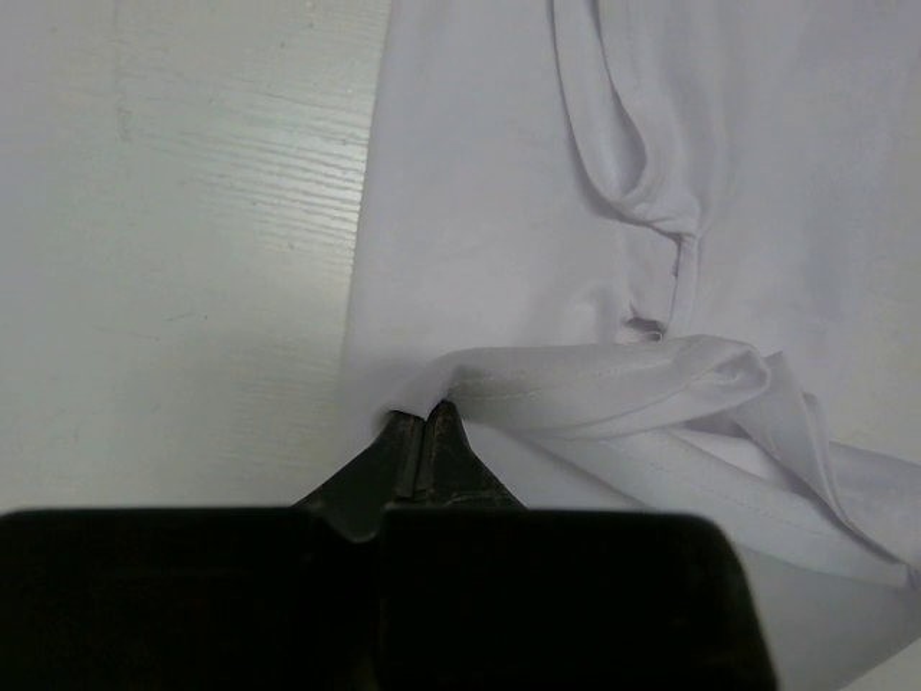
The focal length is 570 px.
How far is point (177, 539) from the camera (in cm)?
3.3
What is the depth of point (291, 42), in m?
0.226
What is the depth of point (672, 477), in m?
0.167
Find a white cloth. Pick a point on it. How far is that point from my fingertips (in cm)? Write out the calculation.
Where the fingertips would meet: at (429, 414), depth ~ 14.9 cm
White cloth: at (602, 179), depth ~ 24.2 cm
Ahead = object depth - fingertip depth = 24.2 - 14.9 = 9.3 cm
Right of the fingertips ~ 7.1 cm
Down from the fingertips ~ -9.1 cm
Distance = sqrt(ahead**2 + right**2 + down**2) = sqrt(9.3**2 + 7.1**2 + (-9.1)**2) = 14.8 cm
